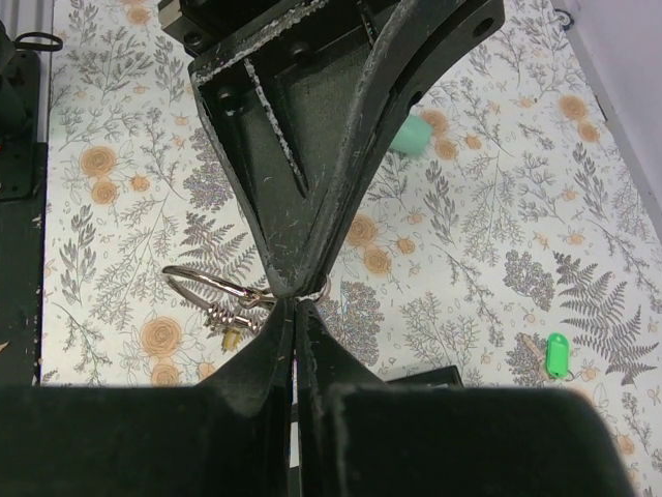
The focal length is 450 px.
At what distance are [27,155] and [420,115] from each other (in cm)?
46.2

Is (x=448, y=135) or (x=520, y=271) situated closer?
(x=520, y=271)

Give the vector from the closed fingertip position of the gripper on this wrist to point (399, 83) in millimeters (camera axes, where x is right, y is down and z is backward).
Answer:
(35, -75, -3)

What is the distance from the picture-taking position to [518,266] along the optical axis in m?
0.521

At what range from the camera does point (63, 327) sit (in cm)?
41.8

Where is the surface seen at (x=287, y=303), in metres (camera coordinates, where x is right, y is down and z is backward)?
(-0.014, 0.017, -0.136)

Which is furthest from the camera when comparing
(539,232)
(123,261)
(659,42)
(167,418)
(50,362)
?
(659,42)

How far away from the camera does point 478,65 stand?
62.2 cm

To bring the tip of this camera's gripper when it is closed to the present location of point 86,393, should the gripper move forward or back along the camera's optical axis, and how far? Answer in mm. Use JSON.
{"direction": "back", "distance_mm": 116}

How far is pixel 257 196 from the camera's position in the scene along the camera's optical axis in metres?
0.156

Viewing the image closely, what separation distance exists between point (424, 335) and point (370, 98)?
0.373 metres

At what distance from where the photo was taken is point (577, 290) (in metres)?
0.522

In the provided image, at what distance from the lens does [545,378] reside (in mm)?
479

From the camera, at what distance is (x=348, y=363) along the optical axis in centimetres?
9.0

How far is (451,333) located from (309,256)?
0.367m

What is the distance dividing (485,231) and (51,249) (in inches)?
18.77

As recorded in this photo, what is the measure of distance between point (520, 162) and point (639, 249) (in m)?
0.171

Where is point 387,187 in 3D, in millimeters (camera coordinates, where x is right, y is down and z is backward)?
(65, -71, -531)

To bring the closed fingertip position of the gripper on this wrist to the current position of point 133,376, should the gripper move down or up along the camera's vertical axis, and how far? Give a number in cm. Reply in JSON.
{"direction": "down", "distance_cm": 10.2}

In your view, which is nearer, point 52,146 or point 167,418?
point 167,418

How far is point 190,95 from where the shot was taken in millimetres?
535

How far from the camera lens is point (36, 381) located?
39.8cm

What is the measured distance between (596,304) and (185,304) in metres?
0.450

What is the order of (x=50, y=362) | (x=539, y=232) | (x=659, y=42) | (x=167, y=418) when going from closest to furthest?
(x=167, y=418) → (x=50, y=362) → (x=539, y=232) → (x=659, y=42)

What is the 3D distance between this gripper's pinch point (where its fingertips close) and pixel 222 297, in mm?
323

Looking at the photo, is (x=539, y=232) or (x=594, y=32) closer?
(x=539, y=232)

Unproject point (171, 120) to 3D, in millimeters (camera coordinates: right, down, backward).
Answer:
(-190, -152, -518)
